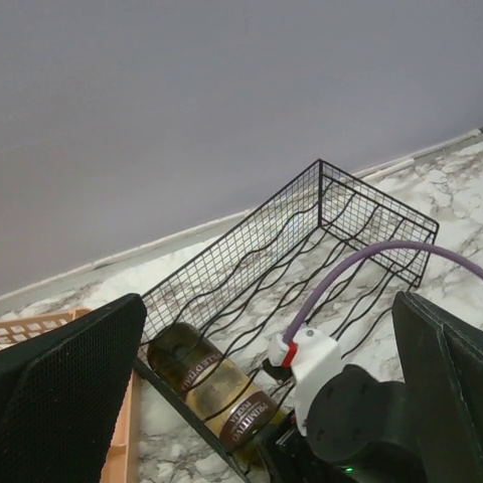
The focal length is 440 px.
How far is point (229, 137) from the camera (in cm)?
65.9
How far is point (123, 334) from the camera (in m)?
0.129
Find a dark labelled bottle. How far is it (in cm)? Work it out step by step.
Position in the image: (226, 397)
Opposite edges: (195, 413), (239, 369)
Span in pixels = sqrt((239 - 195)^2 + (413 - 369)^2) = 62 px
Real span: about 6.8 cm
Depth = focal length * real span / span in pixels = 440 * 6.8 / 62 = 48.3 cm
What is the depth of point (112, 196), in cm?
64.0
